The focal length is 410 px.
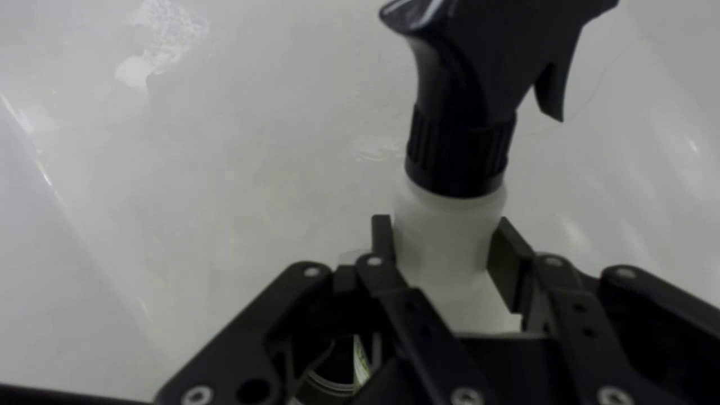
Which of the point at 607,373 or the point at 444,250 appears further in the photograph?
the point at 444,250

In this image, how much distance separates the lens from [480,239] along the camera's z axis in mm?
145

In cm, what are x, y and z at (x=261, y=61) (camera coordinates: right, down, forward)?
(-7.1, -10.0, 28.8)

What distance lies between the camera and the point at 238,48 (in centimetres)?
28.9

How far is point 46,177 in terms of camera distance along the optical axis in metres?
0.31

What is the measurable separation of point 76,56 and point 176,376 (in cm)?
31.4

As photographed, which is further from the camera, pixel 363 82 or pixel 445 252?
pixel 363 82

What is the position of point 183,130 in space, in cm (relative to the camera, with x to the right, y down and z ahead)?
(-13.1, -5.4, 30.1)

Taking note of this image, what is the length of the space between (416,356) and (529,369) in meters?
0.03

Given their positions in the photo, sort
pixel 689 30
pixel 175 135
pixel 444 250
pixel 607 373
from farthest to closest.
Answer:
pixel 175 135, pixel 689 30, pixel 444 250, pixel 607 373

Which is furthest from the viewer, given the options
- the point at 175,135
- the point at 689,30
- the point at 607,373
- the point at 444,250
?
the point at 175,135

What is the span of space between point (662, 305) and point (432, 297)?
0.07m

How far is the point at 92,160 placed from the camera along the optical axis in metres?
0.31

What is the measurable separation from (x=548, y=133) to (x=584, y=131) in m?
0.02

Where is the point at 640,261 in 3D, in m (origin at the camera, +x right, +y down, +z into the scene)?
(0.179, 0.037, 0.266)

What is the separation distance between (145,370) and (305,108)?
0.780ft

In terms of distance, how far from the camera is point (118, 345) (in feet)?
1.05

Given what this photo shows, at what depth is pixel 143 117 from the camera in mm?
303

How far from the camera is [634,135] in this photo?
0.851 ft

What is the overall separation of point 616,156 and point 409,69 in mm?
144

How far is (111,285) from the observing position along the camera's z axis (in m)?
0.32

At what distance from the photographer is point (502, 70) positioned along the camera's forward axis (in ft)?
0.35

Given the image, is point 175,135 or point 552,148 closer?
point 552,148
